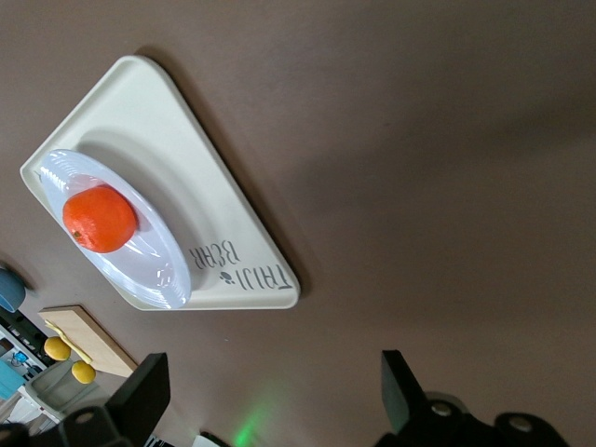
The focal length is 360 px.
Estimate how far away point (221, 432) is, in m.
0.854
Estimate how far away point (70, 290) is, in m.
0.762
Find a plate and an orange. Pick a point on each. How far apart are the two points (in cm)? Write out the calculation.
Plate: pixel (150, 267), depth: about 46.8 cm
Orange: pixel (98, 216), depth: about 38.2 cm
Gap in the image plane: about 6.8 cm
Depth gap = 46.8 - 38.2 = 8.6 cm
Total distance = sqrt(gap in the image plane^2 + depth gap^2) = sqrt(6.8^2 + 8.6^2) = 11.0 cm
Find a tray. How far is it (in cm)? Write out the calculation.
Pixel: (135, 125)
Edge pixels: (76, 107), (252, 309)
Apparent size = sqrt((252 - 76)^2 + (309 - 107)^2) = 268 px
Real size: about 27.1 cm
Distance = focal length * real size / apparent size = 360 * 27.1 / 268 = 36.4 cm
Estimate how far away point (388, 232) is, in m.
0.268
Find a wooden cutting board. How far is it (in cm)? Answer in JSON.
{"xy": [81, 330], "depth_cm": 86.5}
